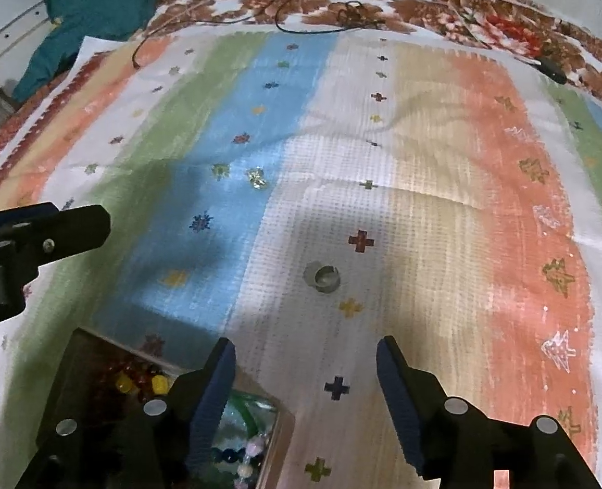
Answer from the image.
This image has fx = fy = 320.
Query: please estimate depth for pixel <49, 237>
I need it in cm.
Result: ~8.9 centimeters
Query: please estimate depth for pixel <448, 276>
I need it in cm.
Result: ~23.1 centimeters
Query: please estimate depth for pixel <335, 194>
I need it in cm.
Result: ~27.9 centimeters
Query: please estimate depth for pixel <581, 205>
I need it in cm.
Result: ~26.3 centimeters
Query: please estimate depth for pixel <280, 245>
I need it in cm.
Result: ~25.8 centimeters
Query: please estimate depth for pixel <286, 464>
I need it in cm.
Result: ~16.7 centimeters
